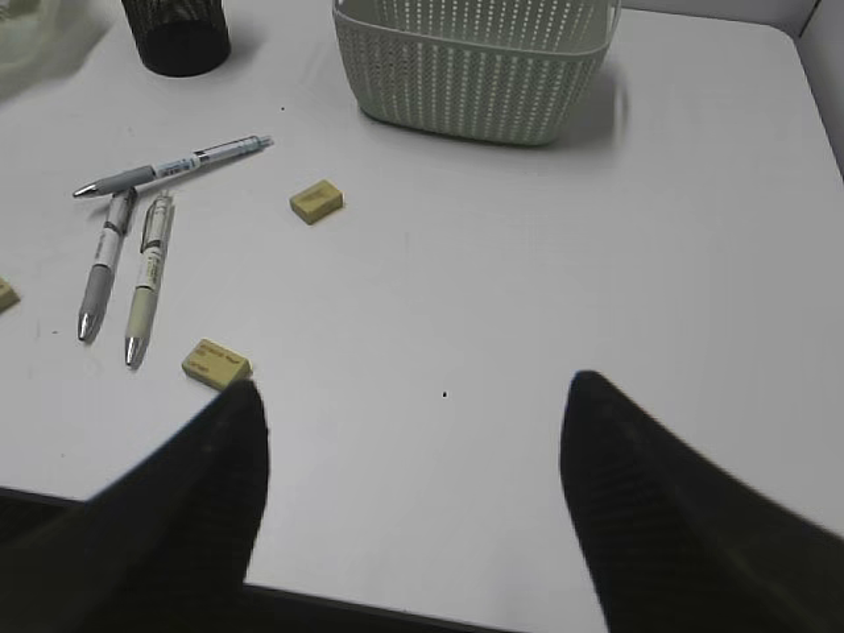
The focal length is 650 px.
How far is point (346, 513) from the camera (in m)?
0.331
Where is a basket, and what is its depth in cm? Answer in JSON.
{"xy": [475, 66], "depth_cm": 45.2}
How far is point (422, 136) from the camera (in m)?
0.518
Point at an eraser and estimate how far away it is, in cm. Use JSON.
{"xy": [216, 361], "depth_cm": 37.0}
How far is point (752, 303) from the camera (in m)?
0.424
